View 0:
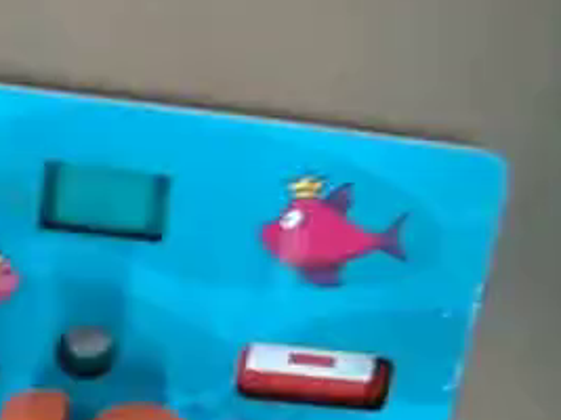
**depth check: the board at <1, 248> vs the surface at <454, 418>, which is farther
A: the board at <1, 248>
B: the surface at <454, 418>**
B: the surface at <454, 418>

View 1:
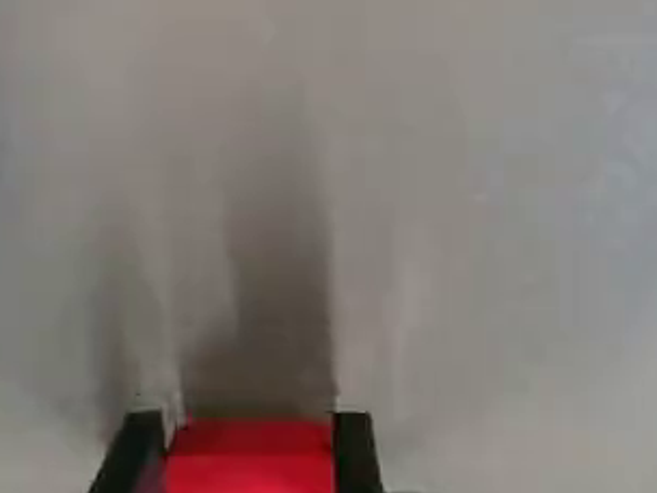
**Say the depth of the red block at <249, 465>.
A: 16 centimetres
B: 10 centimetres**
A: 16 centimetres

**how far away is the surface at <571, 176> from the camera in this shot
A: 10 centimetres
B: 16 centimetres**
B: 16 centimetres

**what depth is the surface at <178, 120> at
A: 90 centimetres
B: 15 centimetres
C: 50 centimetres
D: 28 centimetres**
B: 15 centimetres

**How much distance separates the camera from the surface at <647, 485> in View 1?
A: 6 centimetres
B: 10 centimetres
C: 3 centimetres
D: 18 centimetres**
D: 18 centimetres

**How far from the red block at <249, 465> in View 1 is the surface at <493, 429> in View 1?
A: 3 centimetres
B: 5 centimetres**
B: 5 centimetres

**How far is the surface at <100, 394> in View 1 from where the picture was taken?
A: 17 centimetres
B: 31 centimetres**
A: 17 centimetres

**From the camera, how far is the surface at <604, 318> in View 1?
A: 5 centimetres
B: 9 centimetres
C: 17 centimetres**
C: 17 centimetres

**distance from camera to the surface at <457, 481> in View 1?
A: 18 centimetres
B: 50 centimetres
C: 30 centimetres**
A: 18 centimetres

